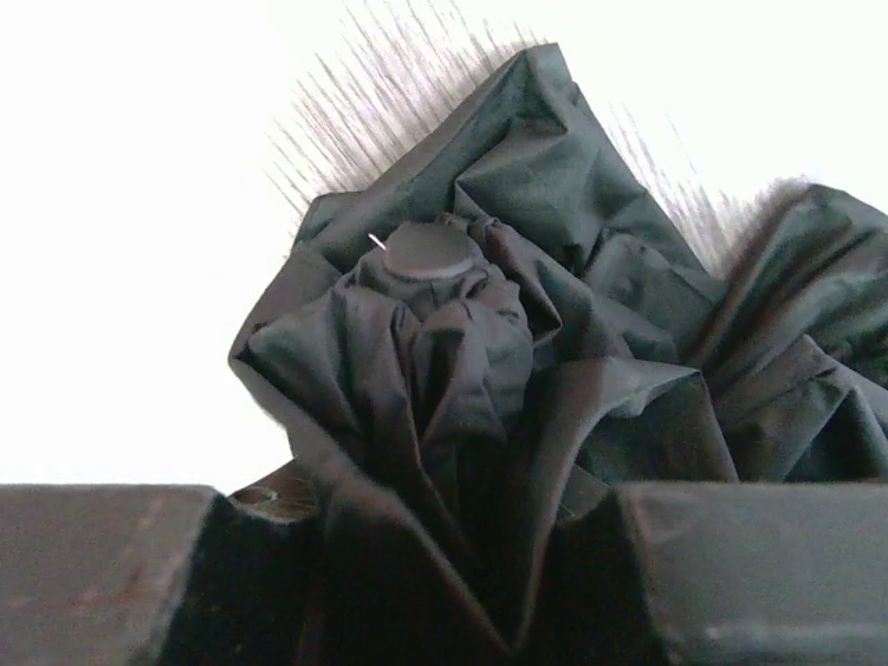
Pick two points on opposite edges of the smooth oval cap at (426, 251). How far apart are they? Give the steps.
Real span ≈ 1.5 cm
Opposite edges: (386, 251), (471, 251)
Apparent span = 471 - 386 = 85 px
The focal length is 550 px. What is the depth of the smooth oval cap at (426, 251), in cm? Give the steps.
Depth = focal length × real span / apparent span = 550 × 1.5 / 85 = 9.7 cm
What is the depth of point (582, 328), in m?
0.12
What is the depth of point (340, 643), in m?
0.07
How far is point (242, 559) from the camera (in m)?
0.04
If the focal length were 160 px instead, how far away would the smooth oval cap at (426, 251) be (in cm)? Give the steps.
Depth = focal length × real span / apparent span = 160 × 1.5 / 85 = 2.8 cm
